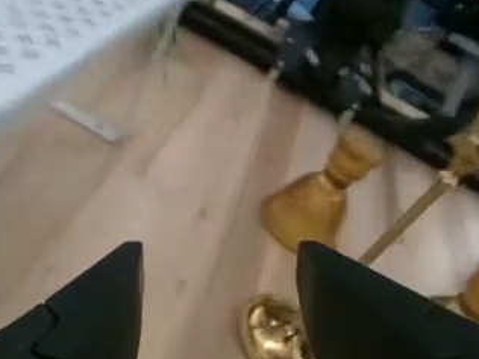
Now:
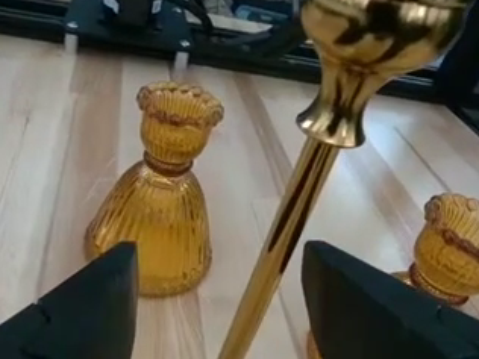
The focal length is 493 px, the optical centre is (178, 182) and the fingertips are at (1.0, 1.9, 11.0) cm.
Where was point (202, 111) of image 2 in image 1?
[372, 159]
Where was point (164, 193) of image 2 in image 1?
[324, 196]
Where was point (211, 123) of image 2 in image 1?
[373, 166]
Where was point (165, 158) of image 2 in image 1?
[337, 174]
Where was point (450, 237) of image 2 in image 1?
out of view
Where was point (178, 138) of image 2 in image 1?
[350, 166]
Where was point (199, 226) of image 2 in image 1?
[336, 225]
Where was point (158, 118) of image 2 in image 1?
[343, 149]
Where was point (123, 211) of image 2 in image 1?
[294, 196]
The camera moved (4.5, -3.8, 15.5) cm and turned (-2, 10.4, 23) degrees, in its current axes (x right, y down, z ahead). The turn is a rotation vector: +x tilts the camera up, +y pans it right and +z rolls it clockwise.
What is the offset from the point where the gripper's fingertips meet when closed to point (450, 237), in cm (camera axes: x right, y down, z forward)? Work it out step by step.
Match in image 1: out of view, so can't triangulate
Estimated depth ≈ 17.2 cm
Right of the camera = (x − centre x) × depth / focal length = (450 − 178) × 17.2 / 493 = 9.5 cm
Down from the camera = (y − centre y) × depth / focal length = (237 − 182) × 17.2 / 493 = 1.9 cm
Offset = (right, down, depth) − fingertips = (9.5, 1.9, 17.2) − (1.0, 1.9, 11.0) = (8.5, 0.0, 6.2) cm
If I closed now, would that point be between the fingertips? no
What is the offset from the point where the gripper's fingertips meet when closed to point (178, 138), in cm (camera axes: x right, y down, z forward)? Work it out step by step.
Match in image 1: (350, 166)
Lens distortion: too large to triangulate
Estimated depth ≈ 21.0 cm
Right of the camera = (x − centre x) × depth / focal length = (178 − 178) × 21.0 / 493 = 0.0 cm
Down from the camera = (y − centre y) × depth / focal length = (138 − 182) × 21.0 / 493 = -1.9 cm
Offset = (right, down, depth) − fingertips = (0.0, -1.9, 21.0) − (1.0, 1.9, 11.0) = (-1.0, -3.8, 10.0) cm
If I closed now, would that point be between the fingertips? no
